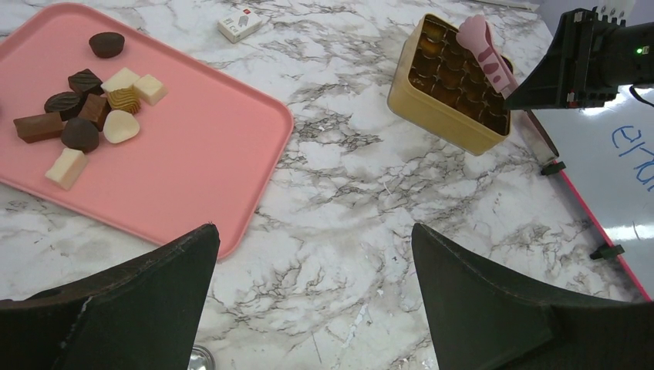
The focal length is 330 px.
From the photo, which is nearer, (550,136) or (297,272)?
(297,272)

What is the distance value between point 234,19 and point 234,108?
0.451ft

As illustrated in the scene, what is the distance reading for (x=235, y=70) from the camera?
1.446 ft

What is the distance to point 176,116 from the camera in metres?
0.386

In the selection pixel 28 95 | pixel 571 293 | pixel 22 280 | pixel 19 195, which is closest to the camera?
pixel 571 293

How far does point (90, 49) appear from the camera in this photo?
38.2 centimetres

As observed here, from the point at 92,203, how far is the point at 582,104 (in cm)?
51.8

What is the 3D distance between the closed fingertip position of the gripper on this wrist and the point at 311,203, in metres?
0.255

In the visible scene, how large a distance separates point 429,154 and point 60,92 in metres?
0.462

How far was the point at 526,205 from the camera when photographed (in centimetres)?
52.9

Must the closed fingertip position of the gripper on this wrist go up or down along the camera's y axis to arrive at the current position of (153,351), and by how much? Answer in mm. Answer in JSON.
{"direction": "down", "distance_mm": 27}

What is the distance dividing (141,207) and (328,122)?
252mm

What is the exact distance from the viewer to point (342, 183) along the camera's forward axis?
430 millimetres

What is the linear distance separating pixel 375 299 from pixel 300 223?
123 millimetres

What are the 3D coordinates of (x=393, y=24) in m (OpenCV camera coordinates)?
(0.113, -0.294, 0.592)

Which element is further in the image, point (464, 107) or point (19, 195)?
point (464, 107)

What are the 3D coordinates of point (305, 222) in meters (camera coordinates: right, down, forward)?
(-0.029, 0.039, 0.393)

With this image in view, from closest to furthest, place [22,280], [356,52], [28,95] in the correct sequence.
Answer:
1. [22,280]
2. [28,95]
3. [356,52]

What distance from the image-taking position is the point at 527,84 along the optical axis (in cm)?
40.6

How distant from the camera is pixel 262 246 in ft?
1.198

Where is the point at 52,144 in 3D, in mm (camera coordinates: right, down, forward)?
(-277, -44, 330)

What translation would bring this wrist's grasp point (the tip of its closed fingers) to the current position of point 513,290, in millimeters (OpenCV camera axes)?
(49, 4, -74)

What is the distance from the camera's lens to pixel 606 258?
51.5 cm

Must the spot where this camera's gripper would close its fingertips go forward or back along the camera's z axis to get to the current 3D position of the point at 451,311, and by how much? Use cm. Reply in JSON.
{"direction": "back", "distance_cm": 4.7}

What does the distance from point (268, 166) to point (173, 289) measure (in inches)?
11.86

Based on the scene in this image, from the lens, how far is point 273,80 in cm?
45.6

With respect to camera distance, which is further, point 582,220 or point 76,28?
point 582,220
